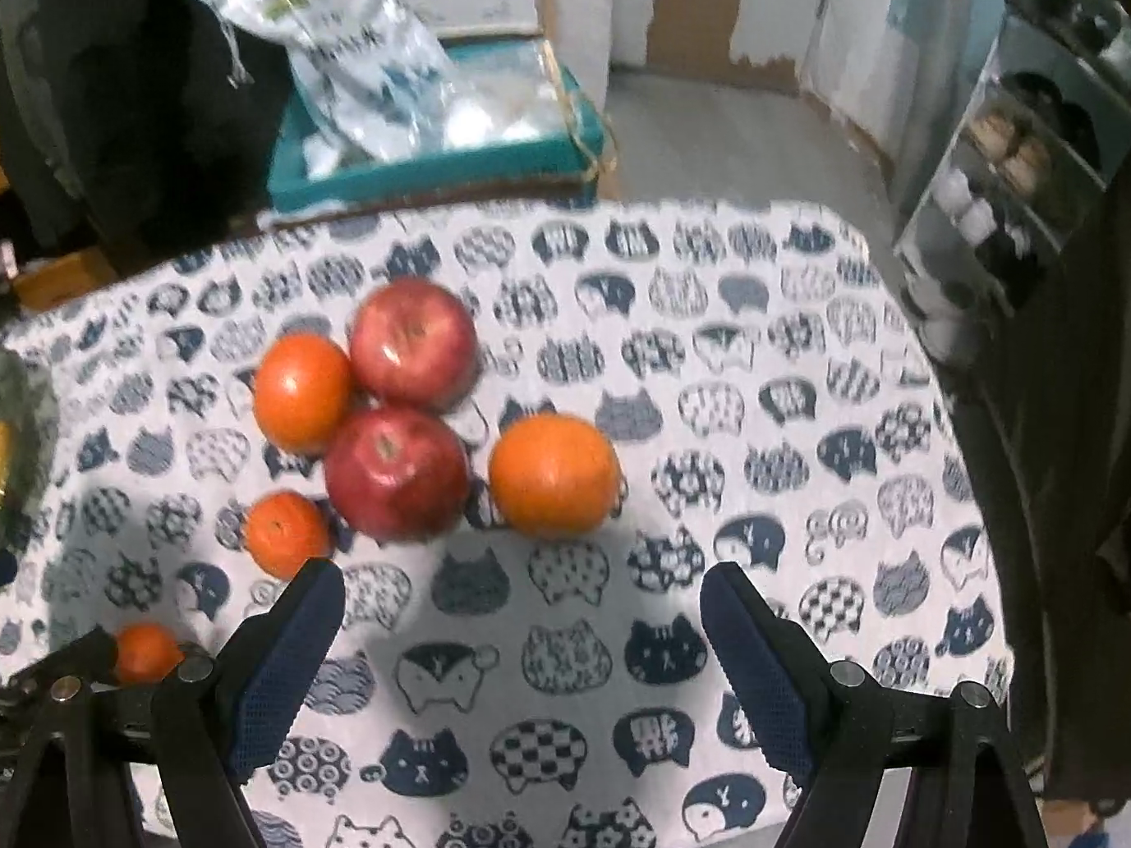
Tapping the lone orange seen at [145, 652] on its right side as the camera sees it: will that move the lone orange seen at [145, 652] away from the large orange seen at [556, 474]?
yes
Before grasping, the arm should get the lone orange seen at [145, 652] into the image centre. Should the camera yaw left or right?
left
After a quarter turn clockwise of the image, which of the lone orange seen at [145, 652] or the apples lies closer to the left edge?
the lone orange
